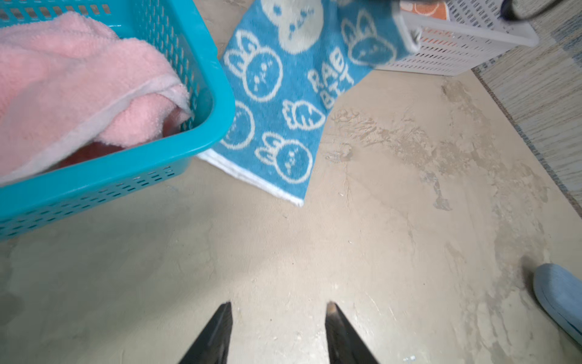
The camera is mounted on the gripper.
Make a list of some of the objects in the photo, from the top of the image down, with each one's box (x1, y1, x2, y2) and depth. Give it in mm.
1. teal plastic basket: [0, 0, 235, 239]; 148 mm
2. white plastic basket: [378, 0, 539, 76]; 276 mm
3. pink towel: [0, 12, 190, 185]; 94 mm

